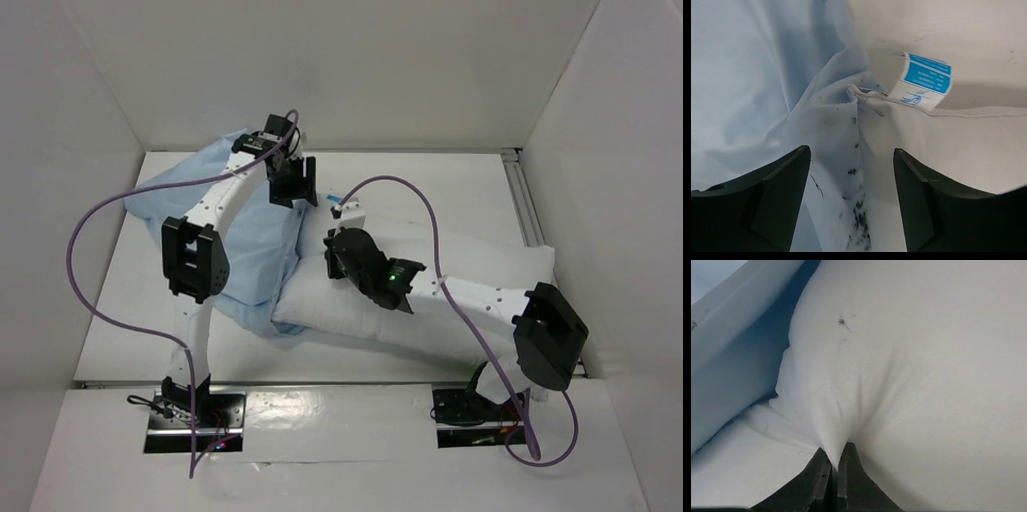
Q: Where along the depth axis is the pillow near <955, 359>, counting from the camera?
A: ~240 mm
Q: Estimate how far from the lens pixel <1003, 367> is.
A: ~245 mm
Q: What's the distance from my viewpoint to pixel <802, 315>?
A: ~217 mm
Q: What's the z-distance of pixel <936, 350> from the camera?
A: ~238 mm
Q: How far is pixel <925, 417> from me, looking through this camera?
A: ~229 mm
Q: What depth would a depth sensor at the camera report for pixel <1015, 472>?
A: ~228 mm
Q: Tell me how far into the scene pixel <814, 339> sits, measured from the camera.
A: ~212 mm
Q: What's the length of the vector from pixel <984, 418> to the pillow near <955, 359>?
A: ~46 mm
